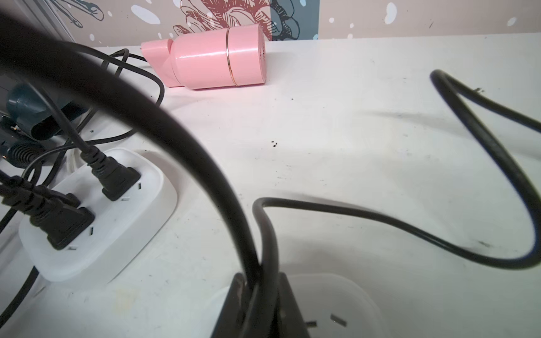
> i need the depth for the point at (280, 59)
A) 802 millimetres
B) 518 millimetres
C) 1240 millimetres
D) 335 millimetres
D
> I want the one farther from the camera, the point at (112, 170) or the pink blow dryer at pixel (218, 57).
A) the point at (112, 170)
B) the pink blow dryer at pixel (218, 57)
B
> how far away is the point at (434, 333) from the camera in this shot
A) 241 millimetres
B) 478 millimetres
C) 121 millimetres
C
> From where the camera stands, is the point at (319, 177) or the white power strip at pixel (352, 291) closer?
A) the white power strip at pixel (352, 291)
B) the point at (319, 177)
A
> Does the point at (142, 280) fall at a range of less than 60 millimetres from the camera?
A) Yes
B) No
B
